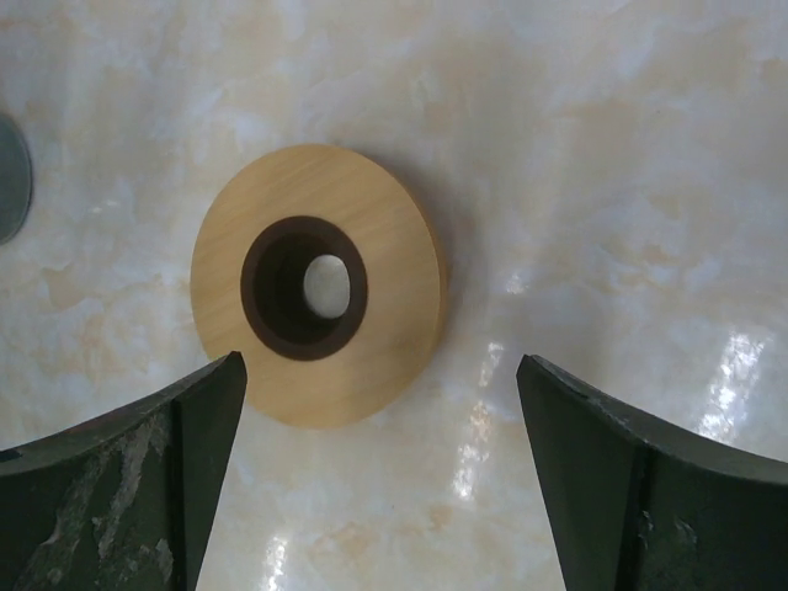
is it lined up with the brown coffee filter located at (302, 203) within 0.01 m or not No.
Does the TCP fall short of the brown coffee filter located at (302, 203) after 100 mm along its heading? No.
